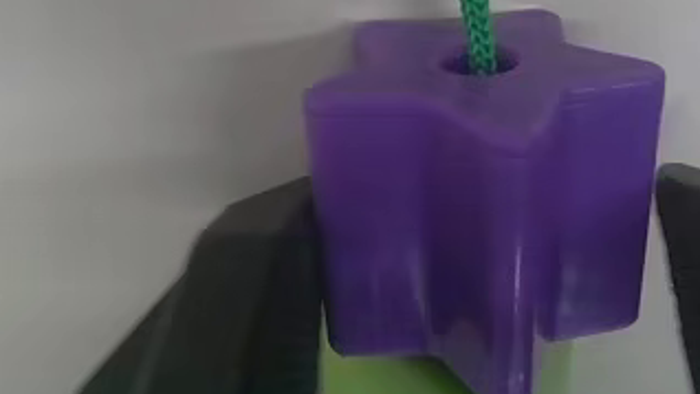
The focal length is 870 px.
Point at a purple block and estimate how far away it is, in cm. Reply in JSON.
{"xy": [485, 201], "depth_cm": 7.6}
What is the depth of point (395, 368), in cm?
9.9
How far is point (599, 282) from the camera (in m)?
0.089
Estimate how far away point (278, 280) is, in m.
0.074
